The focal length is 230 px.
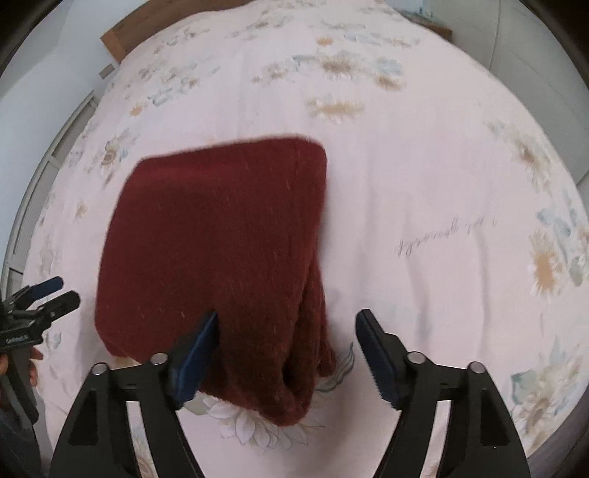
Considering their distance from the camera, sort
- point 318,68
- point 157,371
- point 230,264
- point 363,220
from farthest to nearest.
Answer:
point 318,68
point 363,220
point 230,264
point 157,371

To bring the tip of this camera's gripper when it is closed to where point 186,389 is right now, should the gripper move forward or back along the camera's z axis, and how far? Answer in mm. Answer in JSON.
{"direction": "back", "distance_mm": 63}

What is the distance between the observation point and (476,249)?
0.570 ft

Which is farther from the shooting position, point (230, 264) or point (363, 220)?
point (363, 220)

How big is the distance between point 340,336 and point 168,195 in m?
0.20

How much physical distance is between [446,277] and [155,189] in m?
0.29

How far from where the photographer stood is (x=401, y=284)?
184mm

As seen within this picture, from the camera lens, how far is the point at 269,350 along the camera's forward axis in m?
0.12

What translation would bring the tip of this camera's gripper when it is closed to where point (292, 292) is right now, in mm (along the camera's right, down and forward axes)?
(0, -13, 3)

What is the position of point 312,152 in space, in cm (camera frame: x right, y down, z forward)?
(1.8, -8.0, 17.1)

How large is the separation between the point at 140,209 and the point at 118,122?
617mm

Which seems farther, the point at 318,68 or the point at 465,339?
the point at 318,68

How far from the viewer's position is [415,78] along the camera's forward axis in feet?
0.89

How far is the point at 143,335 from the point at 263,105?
34.5 cm

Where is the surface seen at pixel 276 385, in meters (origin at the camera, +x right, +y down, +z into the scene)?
(-0.008, 0.076, 0.112)

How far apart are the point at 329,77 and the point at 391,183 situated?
0.25 m

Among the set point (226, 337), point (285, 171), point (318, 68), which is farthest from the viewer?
point (318, 68)

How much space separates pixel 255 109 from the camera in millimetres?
304

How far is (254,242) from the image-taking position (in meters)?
0.14

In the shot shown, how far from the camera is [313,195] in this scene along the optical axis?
0.16 metres

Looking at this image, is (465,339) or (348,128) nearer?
(465,339)

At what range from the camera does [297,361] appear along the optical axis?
0.13m

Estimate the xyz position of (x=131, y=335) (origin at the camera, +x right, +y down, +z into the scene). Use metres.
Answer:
(-0.134, 0.070, 0.147)

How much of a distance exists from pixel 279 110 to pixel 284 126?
45 millimetres

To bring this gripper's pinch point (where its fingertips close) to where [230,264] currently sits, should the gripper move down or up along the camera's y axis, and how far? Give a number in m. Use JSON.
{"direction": "up", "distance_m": 0.029}

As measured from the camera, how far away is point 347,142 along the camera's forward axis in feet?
0.79

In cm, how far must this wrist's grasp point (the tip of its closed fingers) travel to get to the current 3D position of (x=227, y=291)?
4.2
